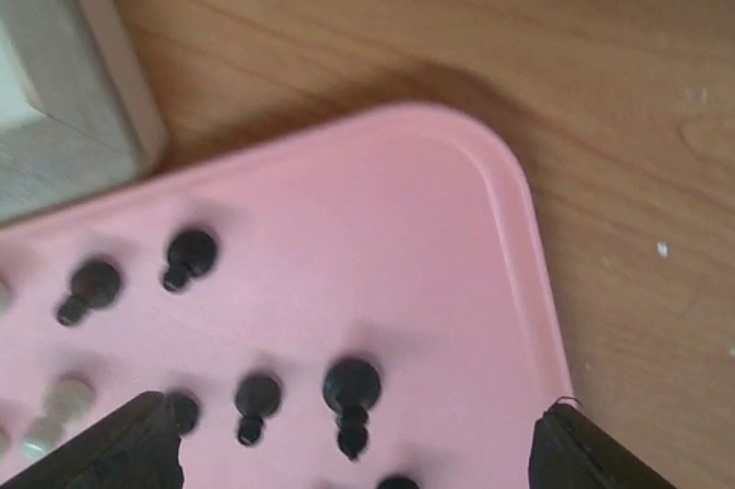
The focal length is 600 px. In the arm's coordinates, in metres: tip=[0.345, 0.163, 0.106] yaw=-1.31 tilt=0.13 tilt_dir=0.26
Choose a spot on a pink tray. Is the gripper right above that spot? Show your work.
Pink tray: at (377, 230)
Spot straight below the gripper: (362, 238)
Offset right in the image ≈ 0.005 m
Offset up in the image ≈ 0.003 m
Image right, in the arm's axes = (cos(yaw), sin(yaw)) = (cos(-1.31), sin(-1.31)) = (0.258, -0.966)
Image up, in the arm's axes = (-sin(yaw), cos(yaw)) = (0.966, 0.258)
Move = offset right × image right + offset up × image up = 0.005 × (0.258, -0.966) + 0.003 × (0.966, 0.258) = (0.004, -0.004) m
Target = tip + move = (0.345, 0.163) + (0.004, -0.004) = (0.349, 0.159) m
Distance to move = √(0.004² + (-0.004)²) = 0.006 m
Lined up (within 0.02 m)? 0.006 < 0.02, so yes
